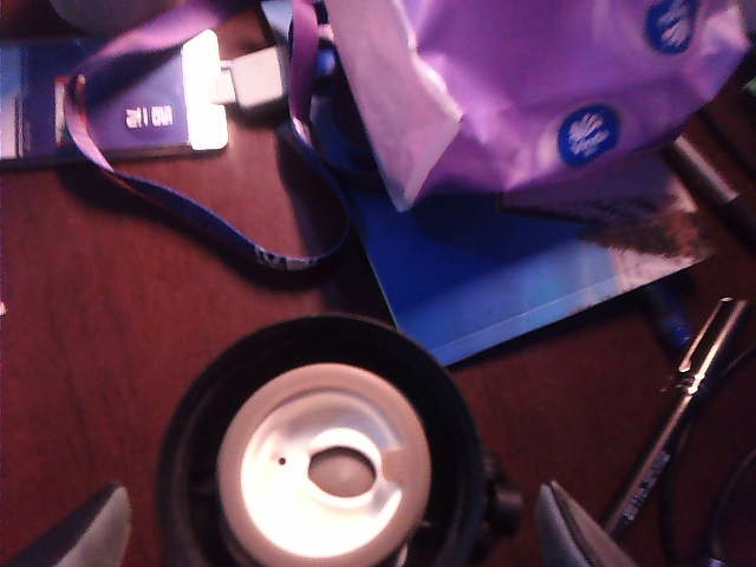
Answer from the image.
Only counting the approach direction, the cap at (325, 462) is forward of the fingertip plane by 0.3 inches.
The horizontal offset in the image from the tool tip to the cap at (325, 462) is 0.1 inches to the left.
